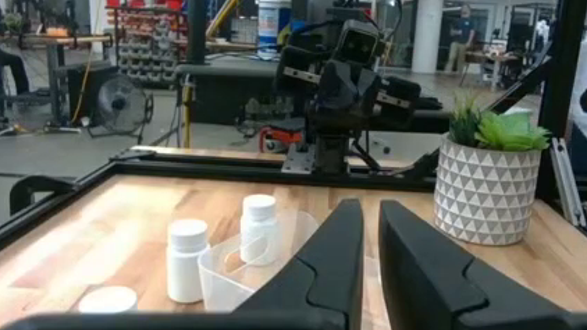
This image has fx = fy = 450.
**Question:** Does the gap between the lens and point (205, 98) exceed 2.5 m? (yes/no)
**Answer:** No.

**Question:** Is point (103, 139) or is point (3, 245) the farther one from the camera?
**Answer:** Point (103, 139).

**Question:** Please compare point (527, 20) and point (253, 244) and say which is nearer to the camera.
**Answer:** Point (253, 244).

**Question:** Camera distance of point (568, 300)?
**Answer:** 0.47 m.

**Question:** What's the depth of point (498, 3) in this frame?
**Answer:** 4.69 m.

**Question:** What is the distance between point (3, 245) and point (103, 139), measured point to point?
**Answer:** 4.65 m.

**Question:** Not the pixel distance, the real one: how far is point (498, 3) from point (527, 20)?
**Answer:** 0.38 m.

